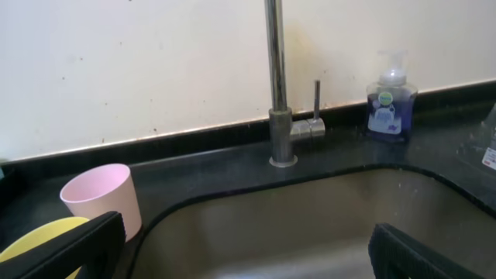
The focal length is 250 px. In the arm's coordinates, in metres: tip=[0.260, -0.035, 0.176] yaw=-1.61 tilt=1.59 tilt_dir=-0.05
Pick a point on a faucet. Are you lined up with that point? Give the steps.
Faucet: pixel (275, 86)
Where the gripper would land if lowered vertically: below the picture
Offset right in the picture ≈ 0.033 m
Offset up in the picture ≈ 0.321 m
Picture right, in the arm's axes = (cos(yaw), sin(yaw)) = (cos(-1.61), sin(-1.61)) = (-0.039, -0.999)
Picture up, in the arm's axes = (-sin(yaw), cos(yaw)) = (0.999, -0.039)
Move = offset right × picture right + offset up × picture up = 0.033 × (-0.039, -0.999) + 0.321 × (0.999, -0.039) = (0.319, -0.045) m
New position = tip + move = (0.260, -0.035) + (0.319, -0.045) = (0.579, -0.080) m
Length of the move = √(0.319² + (-0.045)²) = 0.322 m
Lined up (within 0.02 m)? 0.322 ≥ 0.02, so no
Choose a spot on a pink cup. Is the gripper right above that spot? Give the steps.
Pink cup: pixel (101, 197)
Where the gripper would land if lowered vertically: below the picture
Offset right in the picture ≈ -0.181 m
Offset up in the picture ≈ 0.146 m
Picture right, in the arm's axes = (cos(yaw), sin(yaw)) = (cos(-1.61), sin(-1.61)) = (-0.039, -0.999)
Picture up, in the arm's axes = (-sin(yaw), cos(yaw)) = (0.999, -0.039)
Move = offset right × picture right + offset up × picture up = -0.181 × (-0.039, -0.999) + 0.146 × (0.999, -0.039) = (0.153, 0.175) m
New position = tip + move = (0.260, -0.035) + (0.153, 0.175) = (0.413, 0.140) m
Length of the move = √(0.153² + 0.175²) = 0.232 m
Lined up (within 0.02 m)? 0.232 ≥ 0.02, so no
